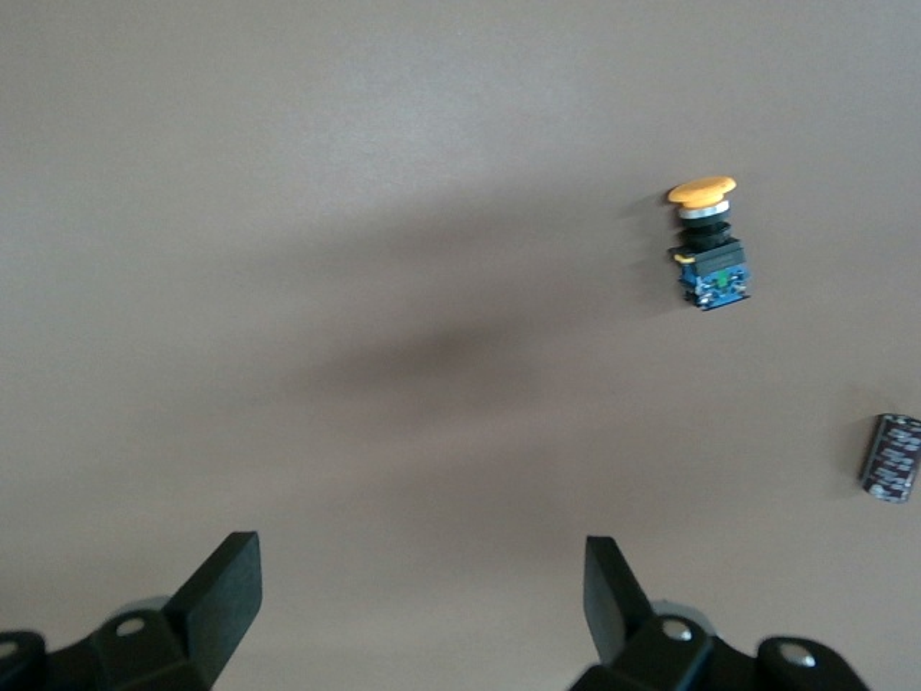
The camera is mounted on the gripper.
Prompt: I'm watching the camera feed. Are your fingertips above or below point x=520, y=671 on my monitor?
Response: The fingertips appear above point x=520, y=671 in the picture.

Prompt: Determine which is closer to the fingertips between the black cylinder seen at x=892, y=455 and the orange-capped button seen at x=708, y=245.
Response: Closest is the orange-capped button.

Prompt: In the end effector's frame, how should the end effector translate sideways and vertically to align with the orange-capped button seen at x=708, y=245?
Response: Move 0.169 m to the right and 0.102 m up.

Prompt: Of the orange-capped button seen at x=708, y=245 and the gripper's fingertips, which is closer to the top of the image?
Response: The orange-capped button seen at x=708, y=245 is closer to the top edge than the gripper's fingertips.

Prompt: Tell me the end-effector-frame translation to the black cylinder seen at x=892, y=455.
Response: The fingertips will meet the black cylinder seen at x=892, y=455 after a gripper-frame move of 0.334 m to the right, 0.050 m down and 0.242 m forward.

